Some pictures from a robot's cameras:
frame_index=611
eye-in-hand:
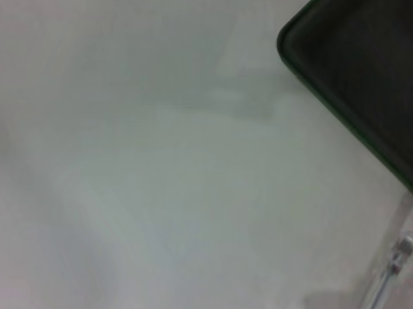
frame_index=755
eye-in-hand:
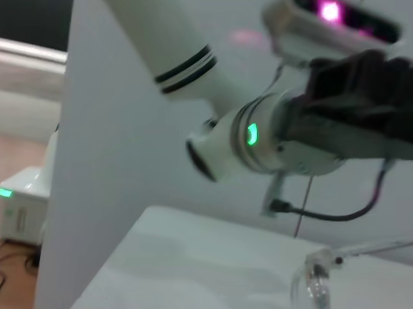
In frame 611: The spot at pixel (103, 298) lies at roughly 238 millimetres from the camera.
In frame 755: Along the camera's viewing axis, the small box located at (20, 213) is 2097 millimetres out.
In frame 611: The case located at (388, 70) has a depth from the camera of 204 millimetres.
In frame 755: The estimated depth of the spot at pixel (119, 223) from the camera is 799 millimetres.
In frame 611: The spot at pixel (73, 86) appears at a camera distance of 252 millimetres.
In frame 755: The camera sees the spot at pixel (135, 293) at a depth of 493 millimetres.
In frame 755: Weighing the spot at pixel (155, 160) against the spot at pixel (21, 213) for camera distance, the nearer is the spot at pixel (155, 160).
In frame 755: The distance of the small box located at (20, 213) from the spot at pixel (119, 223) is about 1441 millimetres.
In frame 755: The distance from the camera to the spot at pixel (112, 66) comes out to 741 millimetres.
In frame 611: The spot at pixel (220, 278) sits 225 millimetres from the camera.
